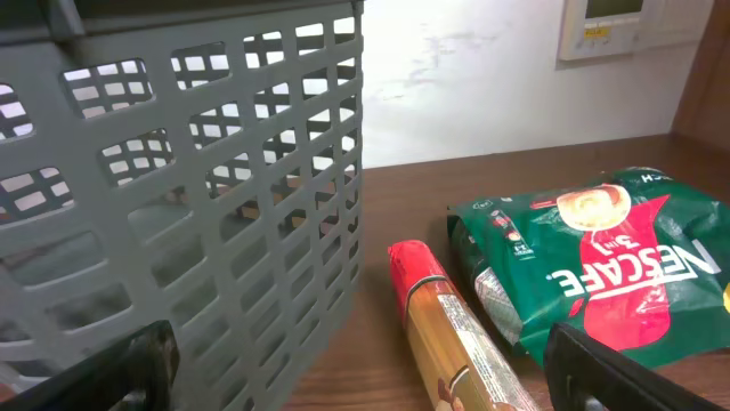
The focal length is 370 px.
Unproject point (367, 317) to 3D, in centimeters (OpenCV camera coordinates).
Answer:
(0.5, 10.2, 33.4)

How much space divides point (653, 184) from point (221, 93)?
13.62 inches

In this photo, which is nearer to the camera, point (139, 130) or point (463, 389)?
point (139, 130)

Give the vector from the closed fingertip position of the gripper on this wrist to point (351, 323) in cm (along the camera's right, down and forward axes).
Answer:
(-0.9, 7.1, 23.6)

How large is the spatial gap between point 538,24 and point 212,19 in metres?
0.557

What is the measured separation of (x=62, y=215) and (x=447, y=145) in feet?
1.900

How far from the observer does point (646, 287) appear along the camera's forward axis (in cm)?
26.4

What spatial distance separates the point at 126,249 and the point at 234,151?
5.4 centimetres

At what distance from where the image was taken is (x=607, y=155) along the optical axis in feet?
1.915

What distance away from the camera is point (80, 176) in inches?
4.19

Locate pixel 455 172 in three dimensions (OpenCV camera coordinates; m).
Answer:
(0.147, -0.050, 0.581)

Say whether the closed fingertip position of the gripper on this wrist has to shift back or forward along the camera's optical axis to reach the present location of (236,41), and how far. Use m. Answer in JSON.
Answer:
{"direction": "forward", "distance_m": 0.047}

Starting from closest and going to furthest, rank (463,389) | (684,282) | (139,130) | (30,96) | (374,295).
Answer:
(30,96) < (139,130) < (463,389) < (684,282) < (374,295)

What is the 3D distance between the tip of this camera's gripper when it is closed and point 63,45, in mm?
109

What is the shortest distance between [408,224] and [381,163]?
19.6 cm

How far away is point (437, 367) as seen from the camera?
225mm

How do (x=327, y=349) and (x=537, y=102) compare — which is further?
(x=537, y=102)

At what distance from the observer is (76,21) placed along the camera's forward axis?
0.310ft

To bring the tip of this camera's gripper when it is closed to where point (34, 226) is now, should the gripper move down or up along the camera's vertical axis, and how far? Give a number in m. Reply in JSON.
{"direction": "up", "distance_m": 0.029}

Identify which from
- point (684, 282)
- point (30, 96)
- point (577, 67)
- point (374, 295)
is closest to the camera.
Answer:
point (30, 96)

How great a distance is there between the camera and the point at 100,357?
7.2cm

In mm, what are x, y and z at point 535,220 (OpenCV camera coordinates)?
(145, 14, 308)

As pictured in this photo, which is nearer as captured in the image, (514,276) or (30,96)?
(30,96)

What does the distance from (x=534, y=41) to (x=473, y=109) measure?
0.421 feet

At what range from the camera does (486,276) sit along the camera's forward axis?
0.294 meters

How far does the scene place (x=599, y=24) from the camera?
0.540 m

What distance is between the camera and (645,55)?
0.572 m
